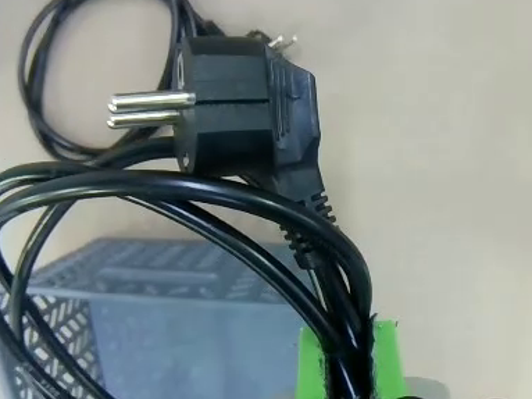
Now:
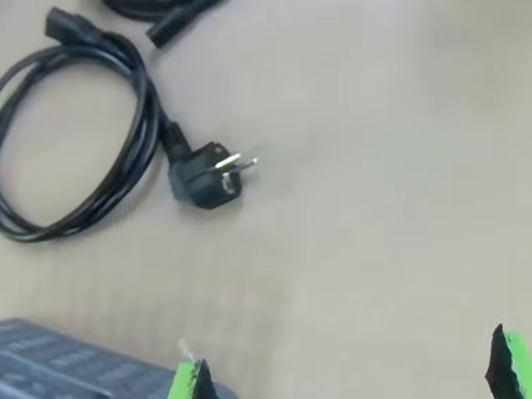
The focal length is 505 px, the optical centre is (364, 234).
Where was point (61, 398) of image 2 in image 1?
[176, 291]
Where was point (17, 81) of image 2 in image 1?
[44, 26]
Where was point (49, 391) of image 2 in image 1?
[162, 288]
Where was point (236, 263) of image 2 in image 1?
hidden
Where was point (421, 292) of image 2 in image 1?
[466, 129]
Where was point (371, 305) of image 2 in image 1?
[423, 147]
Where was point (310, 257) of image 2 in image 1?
[361, 115]
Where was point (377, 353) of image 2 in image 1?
[435, 189]
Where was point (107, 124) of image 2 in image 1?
[144, 38]
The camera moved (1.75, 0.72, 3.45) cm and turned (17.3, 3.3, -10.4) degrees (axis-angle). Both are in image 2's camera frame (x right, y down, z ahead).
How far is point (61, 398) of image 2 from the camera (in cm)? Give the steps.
In image 1: (176, 291)
Lens distortion: too large to triangulate
Estimated depth ≈ 20.1 cm
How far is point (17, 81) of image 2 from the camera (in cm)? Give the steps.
In image 1: (44, 26)
Lens distortion: too large to triangulate
Estimated depth ≈ 30.7 cm
